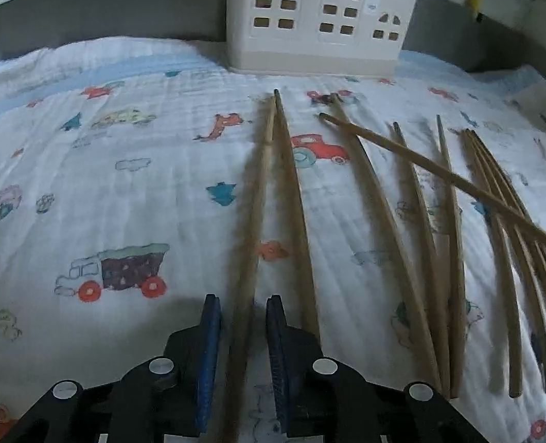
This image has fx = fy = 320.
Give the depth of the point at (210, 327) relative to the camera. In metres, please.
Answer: 0.099 metres.
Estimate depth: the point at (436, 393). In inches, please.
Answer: 2.5 inches.
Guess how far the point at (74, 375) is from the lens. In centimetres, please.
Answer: 9.6 centimetres.
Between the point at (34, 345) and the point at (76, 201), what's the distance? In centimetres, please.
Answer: 8.6 centimetres.
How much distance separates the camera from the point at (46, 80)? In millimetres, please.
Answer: 249 millimetres.
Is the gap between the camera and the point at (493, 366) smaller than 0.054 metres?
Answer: Nope.
